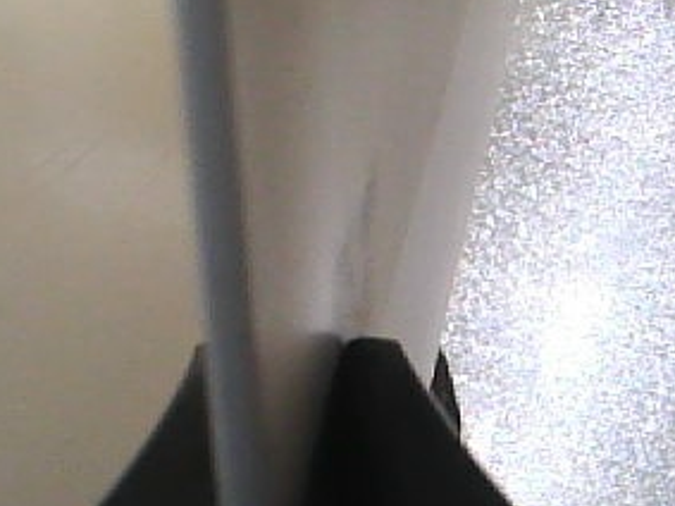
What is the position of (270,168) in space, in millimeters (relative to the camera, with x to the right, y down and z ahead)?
(-5, -6, 80)

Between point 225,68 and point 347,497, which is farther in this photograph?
point 347,497

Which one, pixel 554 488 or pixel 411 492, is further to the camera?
pixel 554 488

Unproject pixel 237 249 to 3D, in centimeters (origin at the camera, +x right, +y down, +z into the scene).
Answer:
(-0.7, 0.0, 7.7)

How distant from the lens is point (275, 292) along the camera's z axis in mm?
87

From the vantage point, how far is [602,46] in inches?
28.42

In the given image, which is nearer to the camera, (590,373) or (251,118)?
(251,118)

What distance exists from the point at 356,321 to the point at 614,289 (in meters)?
0.66

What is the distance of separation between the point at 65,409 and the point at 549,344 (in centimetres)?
56.0

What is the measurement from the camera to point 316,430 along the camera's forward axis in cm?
11.5

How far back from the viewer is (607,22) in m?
0.72

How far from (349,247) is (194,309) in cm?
13.3

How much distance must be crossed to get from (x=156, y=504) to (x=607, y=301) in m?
0.70

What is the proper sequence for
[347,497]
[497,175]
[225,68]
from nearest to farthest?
[225,68], [347,497], [497,175]

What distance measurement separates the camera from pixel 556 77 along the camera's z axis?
732 mm

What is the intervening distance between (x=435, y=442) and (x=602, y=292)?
687 millimetres

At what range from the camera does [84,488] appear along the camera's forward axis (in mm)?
231

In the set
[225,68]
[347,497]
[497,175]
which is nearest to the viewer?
[225,68]

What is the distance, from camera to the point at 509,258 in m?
0.77

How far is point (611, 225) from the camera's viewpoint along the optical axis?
75.0 cm

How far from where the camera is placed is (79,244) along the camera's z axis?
0.29 m

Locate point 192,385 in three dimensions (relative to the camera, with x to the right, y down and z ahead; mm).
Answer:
(-13, 11, 103)

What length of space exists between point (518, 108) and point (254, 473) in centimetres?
67.2
